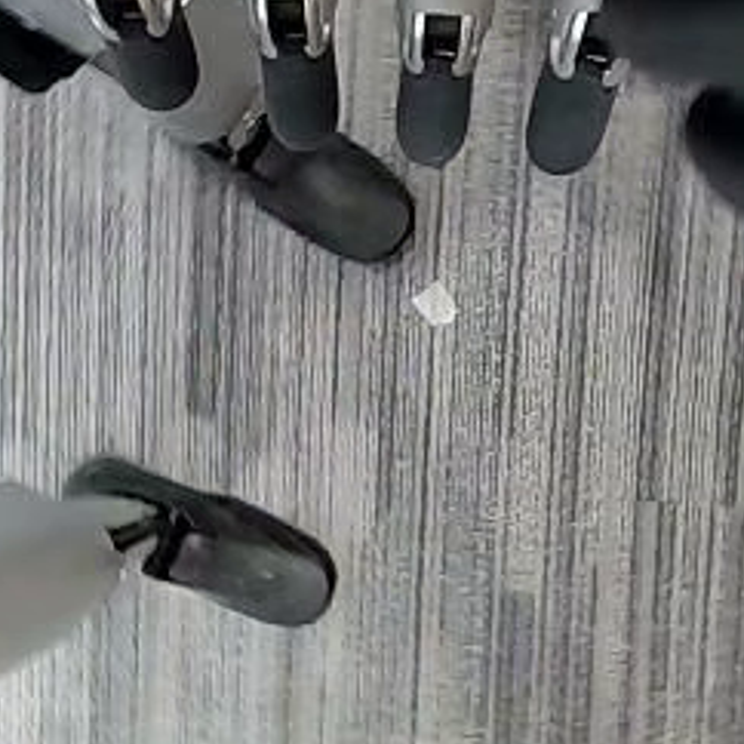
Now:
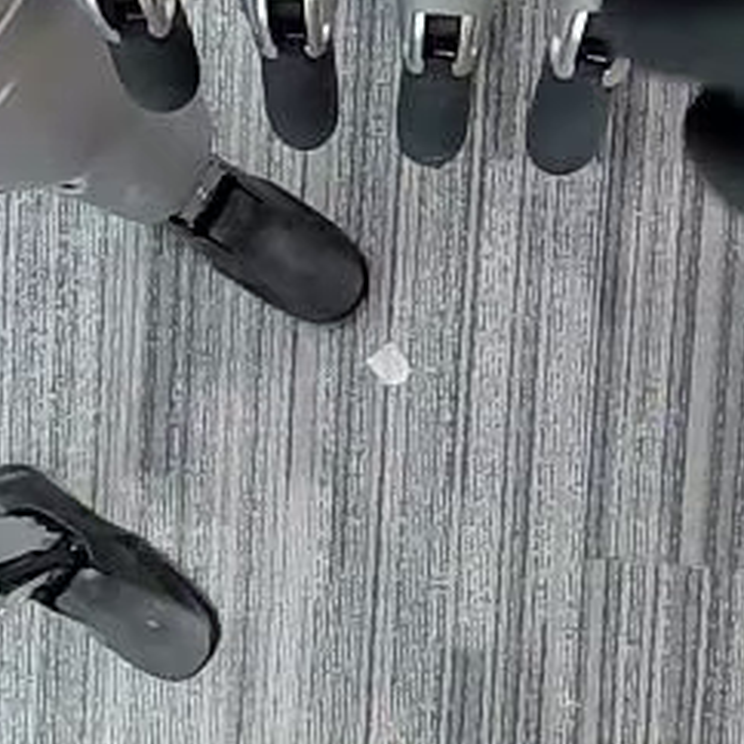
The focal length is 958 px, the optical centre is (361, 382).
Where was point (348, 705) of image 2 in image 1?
[397, 647]
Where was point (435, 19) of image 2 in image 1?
on the gripper
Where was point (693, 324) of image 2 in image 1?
out of view
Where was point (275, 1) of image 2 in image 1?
on the gripper
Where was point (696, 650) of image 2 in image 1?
out of view
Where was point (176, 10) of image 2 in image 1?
on the gripper
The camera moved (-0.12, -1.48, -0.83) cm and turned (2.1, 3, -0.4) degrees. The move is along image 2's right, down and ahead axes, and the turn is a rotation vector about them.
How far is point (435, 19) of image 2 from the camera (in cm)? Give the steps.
Match in image 1: it moves with the camera, so can't triangulate
Depth by eye ~ 17.0 cm
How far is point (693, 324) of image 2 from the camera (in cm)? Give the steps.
Match in image 1: out of view, so can't triangulate
Depth by eye ~ 58.4 cm
